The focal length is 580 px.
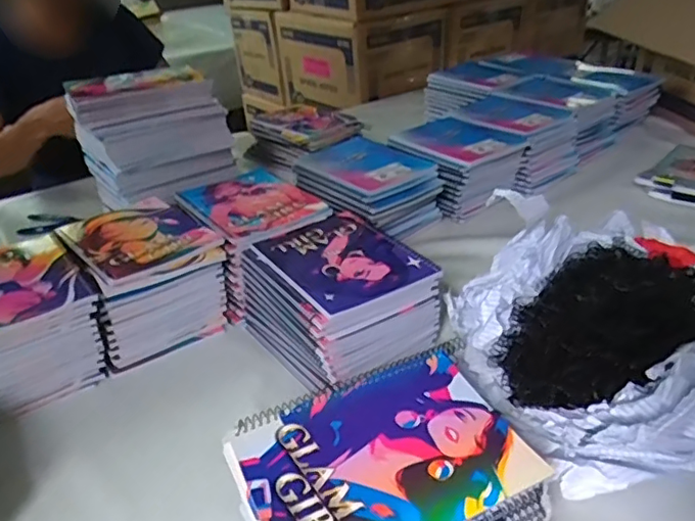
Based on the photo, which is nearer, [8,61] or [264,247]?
[264,247]

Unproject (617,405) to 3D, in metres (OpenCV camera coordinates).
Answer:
(0.234, 0.125, 0.499)

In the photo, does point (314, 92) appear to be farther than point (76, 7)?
Yes

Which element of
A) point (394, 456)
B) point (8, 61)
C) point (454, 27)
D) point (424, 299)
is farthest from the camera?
point (454, 27)

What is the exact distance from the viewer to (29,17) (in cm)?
119.3

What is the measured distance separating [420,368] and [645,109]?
3.386ft

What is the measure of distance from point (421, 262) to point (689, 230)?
1.977 feet

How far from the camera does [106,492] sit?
0.542 meters

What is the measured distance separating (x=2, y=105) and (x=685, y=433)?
1.270m

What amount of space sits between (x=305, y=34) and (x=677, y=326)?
1.463 metres

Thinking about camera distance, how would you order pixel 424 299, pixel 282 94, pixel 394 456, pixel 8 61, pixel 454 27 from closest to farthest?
pixel 394 456, pixel 424 299, pixel 8 61, pixel 454 27, pixel 282 94

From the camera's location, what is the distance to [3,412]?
63.2 centimetres

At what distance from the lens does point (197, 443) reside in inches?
22.61

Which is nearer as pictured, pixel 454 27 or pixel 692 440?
pixel 692 440

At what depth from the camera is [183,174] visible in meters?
0.940

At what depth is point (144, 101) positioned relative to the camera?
2.771 ft

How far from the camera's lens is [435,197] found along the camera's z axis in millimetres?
956

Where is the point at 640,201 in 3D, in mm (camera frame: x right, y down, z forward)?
(519, -104, 1022)

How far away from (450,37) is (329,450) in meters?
1.561

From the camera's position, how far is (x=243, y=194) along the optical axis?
2.796ft

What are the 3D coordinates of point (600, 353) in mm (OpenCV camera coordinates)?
(233, 86, 532)

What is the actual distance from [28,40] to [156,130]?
57.3 cm

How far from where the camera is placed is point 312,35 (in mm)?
1677
